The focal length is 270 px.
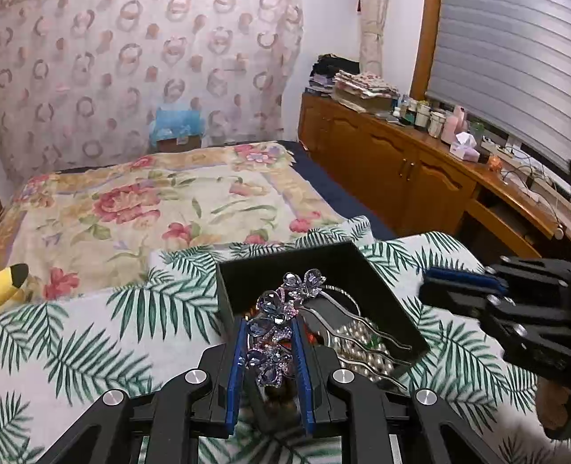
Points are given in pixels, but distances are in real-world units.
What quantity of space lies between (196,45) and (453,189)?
1.774 metres

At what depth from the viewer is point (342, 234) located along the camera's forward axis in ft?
2.753

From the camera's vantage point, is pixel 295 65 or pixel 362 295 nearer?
pixel 362 295

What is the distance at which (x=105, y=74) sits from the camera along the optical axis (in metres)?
1.275

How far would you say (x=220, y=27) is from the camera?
145.4 cm

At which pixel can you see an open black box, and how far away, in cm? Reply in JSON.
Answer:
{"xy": [292, 265], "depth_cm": 23.7}

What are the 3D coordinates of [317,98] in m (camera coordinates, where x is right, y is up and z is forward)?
(0.249, 1.015, 1.896)

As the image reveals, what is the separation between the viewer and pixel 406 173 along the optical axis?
4.398 feet

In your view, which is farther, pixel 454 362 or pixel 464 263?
pixel 464 263

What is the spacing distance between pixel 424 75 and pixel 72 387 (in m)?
2.121

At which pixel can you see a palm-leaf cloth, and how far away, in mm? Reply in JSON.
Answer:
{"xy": [93, 354], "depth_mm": 174}

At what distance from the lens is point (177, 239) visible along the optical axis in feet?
2.425

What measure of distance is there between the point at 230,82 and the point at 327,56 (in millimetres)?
757

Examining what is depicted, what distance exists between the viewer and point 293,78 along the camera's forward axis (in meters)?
1.926

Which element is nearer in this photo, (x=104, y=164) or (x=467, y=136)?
(x=467, y=136)

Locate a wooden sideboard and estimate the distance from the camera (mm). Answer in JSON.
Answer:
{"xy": [403, 163], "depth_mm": 1344}

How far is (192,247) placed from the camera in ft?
2.220

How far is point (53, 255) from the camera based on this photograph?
23.37 inches

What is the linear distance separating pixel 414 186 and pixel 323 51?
1.371 metres

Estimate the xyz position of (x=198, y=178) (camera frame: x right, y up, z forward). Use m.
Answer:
(-0.350, 0.224, 1.063)

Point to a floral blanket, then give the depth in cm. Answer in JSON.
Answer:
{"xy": [164, 203], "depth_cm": 89.4}
